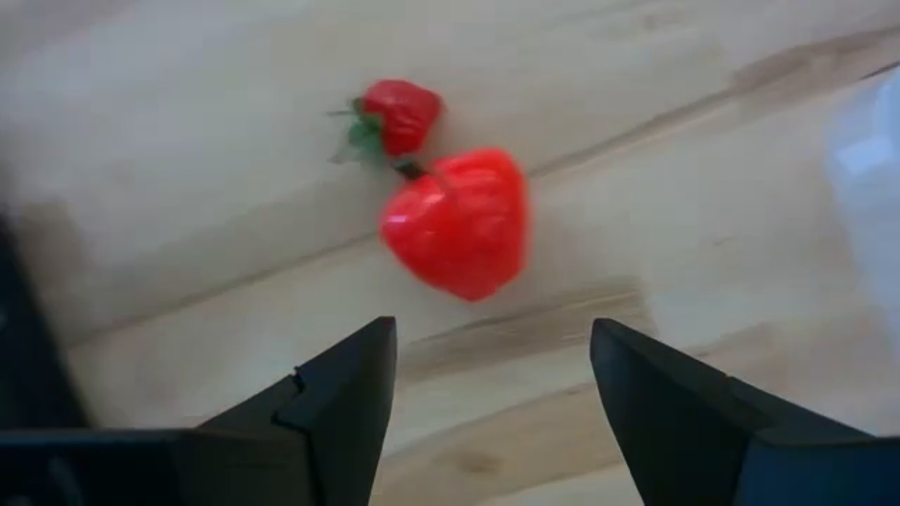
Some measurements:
How should the TCP move, along its own three axes, to reach the small strawberry seen at x=398, y=113?

left by 3.3cm, up by 4.8cm, forward by 9.4cm

